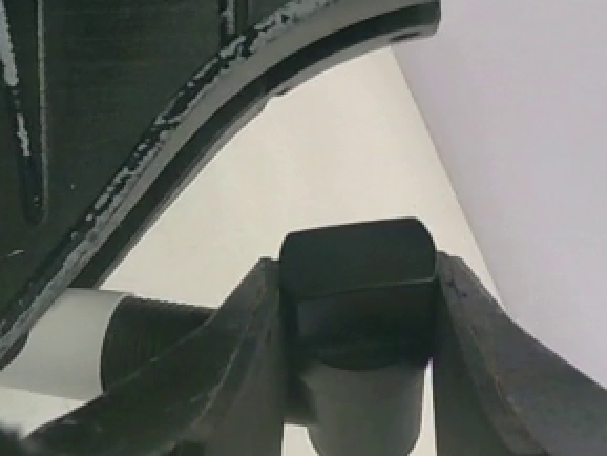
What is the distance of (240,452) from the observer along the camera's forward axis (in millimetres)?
91

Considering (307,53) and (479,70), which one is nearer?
(307,53)

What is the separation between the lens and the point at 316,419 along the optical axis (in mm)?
144

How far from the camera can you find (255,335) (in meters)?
0.106

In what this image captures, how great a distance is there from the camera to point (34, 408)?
36.1 cm

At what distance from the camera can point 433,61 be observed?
0.721 metres

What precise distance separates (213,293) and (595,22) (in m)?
0.382

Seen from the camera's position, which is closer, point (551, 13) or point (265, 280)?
point (265, 280)

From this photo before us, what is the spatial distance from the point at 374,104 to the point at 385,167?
0.204 ft

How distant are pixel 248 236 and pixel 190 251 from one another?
5.1cm

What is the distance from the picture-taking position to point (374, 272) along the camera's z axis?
12.7cm

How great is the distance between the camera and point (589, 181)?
0.646 metres

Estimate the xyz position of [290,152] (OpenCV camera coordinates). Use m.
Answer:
(-0.008, -0.052, 0.564)

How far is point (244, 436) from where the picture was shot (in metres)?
0.094

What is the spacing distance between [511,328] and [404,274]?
0.96 inches

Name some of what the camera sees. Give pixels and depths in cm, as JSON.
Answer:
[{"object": "connector", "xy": [362, 391], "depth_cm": 13.6}]

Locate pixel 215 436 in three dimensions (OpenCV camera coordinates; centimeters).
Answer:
(-0.8, 1.9, 7.7)
